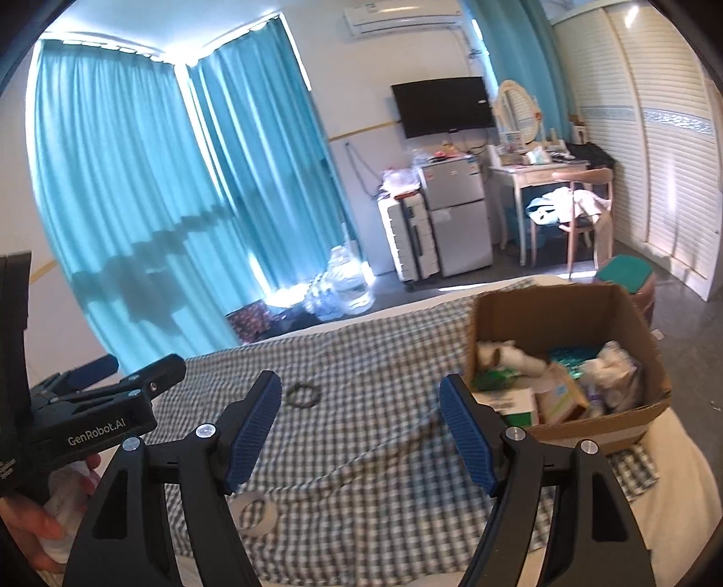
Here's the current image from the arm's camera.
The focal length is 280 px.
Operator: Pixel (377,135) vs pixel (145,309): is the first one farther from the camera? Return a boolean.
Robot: True
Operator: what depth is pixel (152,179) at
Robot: 111.3 cm.
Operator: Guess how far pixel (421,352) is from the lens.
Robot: 52.4 cm.
